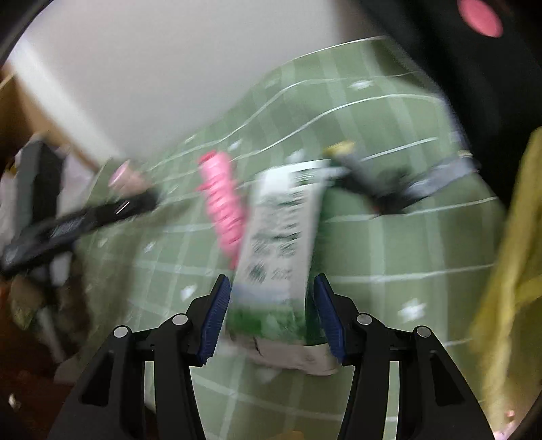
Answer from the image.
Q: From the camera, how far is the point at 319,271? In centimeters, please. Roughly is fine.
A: Roughly 15 centimetres
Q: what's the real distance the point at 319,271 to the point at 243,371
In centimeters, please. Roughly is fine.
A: Roughly 9 centimetres
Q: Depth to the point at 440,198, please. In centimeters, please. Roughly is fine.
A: Roughly 11 centimetres
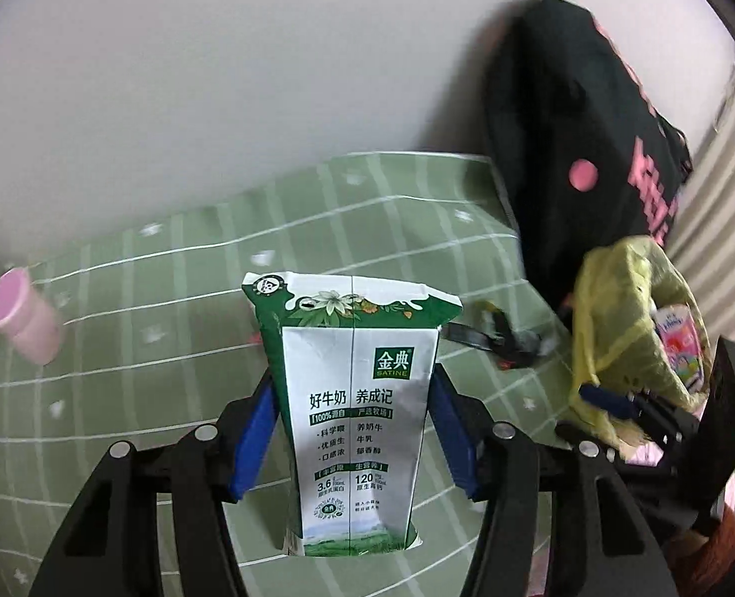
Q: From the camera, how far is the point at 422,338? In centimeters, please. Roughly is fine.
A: Roughly 10 centimetres
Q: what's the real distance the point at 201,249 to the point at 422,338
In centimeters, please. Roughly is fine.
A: Roughly 22 centimetres
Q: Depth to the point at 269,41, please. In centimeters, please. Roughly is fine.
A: Roughly 16 centimetres
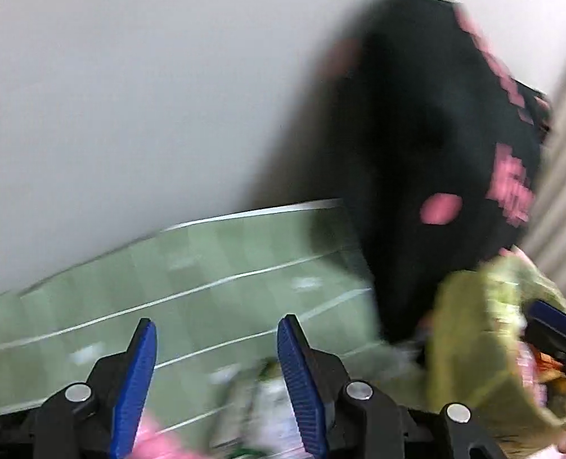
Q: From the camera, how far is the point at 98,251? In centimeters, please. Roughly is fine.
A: Roughly 24 centimetres
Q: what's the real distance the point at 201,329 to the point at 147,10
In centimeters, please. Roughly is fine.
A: Roughly 22 centimetres
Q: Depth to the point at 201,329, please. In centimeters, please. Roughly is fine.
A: Roughly 24 centimetres
